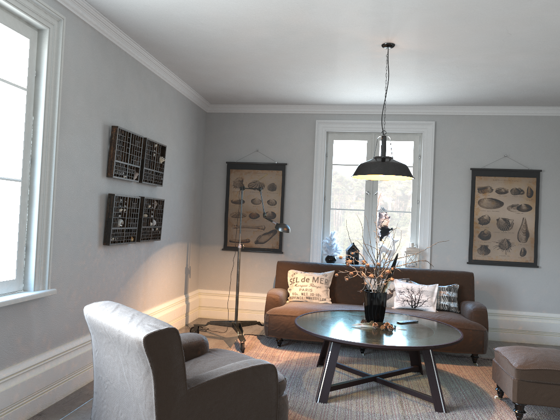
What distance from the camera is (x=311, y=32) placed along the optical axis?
3722mm

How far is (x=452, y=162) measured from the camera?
5.82 metres

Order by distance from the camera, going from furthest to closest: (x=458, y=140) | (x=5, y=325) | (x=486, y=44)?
(x=458, y=140) > (x=486, y=44) > (x=5, y=325)

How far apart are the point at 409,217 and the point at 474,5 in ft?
10.3

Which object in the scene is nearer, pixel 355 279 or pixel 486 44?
pixel 486 44

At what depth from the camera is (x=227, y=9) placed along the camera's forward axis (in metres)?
3.37

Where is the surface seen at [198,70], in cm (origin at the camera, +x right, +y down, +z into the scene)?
(-81, -135, 483)

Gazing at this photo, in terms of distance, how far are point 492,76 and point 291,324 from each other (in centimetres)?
305

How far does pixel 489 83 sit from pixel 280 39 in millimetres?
2282

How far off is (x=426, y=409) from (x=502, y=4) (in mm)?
2763

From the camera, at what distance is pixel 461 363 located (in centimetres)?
459

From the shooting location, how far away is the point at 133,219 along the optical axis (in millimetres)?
4216

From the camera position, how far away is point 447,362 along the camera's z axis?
4608mm

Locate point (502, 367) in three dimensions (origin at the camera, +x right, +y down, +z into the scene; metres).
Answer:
(1.59, 1.15, 3.46)

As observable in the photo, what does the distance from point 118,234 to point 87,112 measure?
1020 mm

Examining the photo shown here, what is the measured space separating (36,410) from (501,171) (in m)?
5.19

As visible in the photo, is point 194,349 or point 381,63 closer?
point 194,349

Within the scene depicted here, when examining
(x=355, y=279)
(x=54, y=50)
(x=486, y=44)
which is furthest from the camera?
(x=355, y=279)

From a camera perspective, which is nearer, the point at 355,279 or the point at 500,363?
the point at 500,363

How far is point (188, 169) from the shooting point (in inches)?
226

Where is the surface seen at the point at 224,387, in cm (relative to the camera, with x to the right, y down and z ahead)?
(-27, 87, 233)

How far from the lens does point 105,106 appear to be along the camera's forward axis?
3810mm

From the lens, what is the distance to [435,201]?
19.2 feet
